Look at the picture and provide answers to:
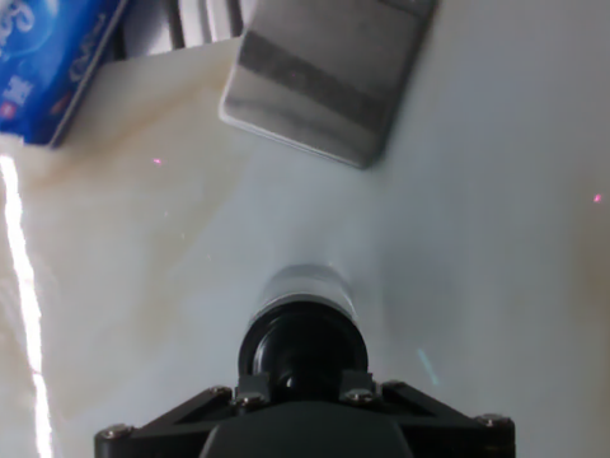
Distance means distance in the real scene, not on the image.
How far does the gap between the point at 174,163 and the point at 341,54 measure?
0.13 m

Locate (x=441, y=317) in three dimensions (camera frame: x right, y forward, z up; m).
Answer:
(0.093, 0.392, -0.060)

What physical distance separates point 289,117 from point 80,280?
181mm

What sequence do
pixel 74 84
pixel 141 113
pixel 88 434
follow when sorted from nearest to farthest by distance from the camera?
pixel 74 84, pixel 141 113, pixel 88 434

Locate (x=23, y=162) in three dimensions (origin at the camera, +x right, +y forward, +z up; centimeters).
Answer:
(-18.9, 39.1, 4.5)

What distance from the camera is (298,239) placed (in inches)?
15.34

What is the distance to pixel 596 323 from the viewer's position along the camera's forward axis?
15.28 inches

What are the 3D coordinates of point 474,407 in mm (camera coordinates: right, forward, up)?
(118, 398, -124)

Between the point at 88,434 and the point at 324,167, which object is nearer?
the point at 324,167

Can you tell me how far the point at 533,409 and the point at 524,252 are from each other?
109 millimetres

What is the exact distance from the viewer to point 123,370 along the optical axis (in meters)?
0.40

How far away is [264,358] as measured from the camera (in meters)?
0.25

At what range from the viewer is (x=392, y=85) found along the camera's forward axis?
0.36m

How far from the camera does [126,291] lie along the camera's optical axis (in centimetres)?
39.8

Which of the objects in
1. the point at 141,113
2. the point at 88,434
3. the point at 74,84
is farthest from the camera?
the point at 88,434

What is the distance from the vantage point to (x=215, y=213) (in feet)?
1.28

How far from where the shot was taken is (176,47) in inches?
14.98

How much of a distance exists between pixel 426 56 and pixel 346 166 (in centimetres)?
8.8

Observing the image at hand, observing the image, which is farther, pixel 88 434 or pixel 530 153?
pixel 88 434

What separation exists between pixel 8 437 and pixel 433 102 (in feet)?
1.23

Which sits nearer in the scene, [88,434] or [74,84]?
[74,84]

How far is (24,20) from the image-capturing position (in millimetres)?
337

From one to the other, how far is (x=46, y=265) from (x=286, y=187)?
0.17m
